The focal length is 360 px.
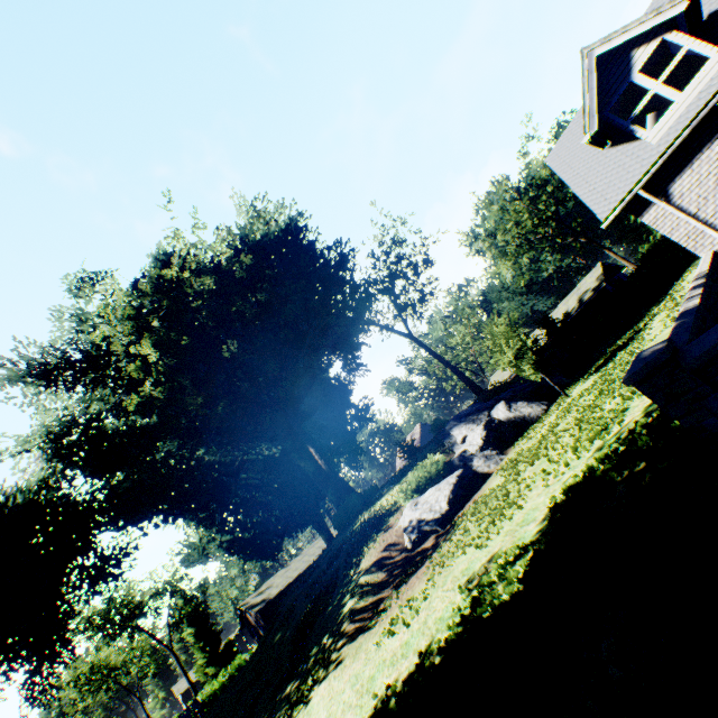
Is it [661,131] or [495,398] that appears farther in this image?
[495,398]

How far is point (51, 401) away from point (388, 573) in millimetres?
26696

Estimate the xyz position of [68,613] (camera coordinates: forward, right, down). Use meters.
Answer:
(27.72, -22.39, 19.62)

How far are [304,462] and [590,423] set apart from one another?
89.2 feet

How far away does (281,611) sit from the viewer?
21.0 m

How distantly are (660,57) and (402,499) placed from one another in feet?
58.6

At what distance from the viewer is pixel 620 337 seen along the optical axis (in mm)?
19984

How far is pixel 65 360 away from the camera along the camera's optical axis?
2677 cm

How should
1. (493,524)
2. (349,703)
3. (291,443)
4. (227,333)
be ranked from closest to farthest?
(349,703) → (493,524) → (227,333) → (291,443)

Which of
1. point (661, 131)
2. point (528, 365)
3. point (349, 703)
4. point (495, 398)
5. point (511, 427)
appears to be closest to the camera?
point (349, 703)

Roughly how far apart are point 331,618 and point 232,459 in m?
22.9

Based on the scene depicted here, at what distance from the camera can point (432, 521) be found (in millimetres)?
12836

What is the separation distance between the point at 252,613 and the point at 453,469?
42.3 m

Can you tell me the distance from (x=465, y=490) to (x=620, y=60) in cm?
1446

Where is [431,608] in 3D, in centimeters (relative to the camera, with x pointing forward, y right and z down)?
(639, 129, 444)

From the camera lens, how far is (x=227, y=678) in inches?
1277

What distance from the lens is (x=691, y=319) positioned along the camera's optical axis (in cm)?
442

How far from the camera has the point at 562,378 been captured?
22.3 m

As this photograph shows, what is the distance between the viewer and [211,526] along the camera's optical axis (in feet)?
137

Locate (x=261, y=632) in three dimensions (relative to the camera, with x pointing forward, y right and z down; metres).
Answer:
(44.22, -11.95, 33.65)

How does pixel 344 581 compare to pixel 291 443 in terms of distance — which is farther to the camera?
pixel 291 443

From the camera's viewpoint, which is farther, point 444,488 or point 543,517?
point 444,488

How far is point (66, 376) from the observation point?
92.3 ft
